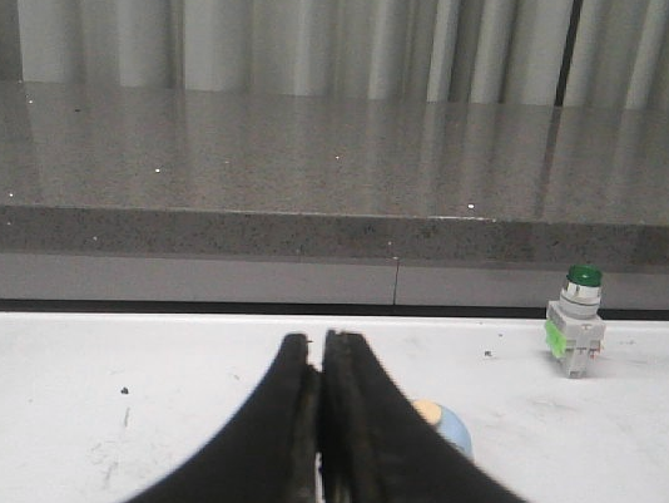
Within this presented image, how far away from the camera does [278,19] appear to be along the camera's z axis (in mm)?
1078

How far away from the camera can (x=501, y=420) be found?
42.9 centimetres

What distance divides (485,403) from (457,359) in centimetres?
5.8

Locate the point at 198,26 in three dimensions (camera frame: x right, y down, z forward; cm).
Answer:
(-23.3, -38.4, 104.6)

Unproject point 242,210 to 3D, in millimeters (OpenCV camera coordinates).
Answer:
(-77, -34, 509)

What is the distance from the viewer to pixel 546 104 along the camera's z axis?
1.14 meters

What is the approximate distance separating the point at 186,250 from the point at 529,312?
31.5 centimetres

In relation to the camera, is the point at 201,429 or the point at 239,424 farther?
the point at 201,429

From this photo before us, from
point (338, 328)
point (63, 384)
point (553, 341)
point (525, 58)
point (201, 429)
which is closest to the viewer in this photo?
point (201, 429)

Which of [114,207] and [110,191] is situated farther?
[110,191]

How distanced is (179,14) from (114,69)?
5.93 inches

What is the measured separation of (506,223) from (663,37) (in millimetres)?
810

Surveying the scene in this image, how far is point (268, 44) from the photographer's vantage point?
1102mm

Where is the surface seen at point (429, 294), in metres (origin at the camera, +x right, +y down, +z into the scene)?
(0.086, 0.039, 0.563)

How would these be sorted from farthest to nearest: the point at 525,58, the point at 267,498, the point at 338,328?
1. the point at 525,58
2. the point at 338,328
3. the point at 267,498

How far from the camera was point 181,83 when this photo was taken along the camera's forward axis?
1.12 m

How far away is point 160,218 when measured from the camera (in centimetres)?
50.4

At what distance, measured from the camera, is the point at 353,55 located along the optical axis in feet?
3.64

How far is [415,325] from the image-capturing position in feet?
1.79

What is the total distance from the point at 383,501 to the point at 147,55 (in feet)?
3.68

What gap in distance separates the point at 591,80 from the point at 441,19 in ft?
1.02

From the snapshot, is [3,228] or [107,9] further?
[107,9]

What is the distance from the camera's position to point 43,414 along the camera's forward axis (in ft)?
1.33
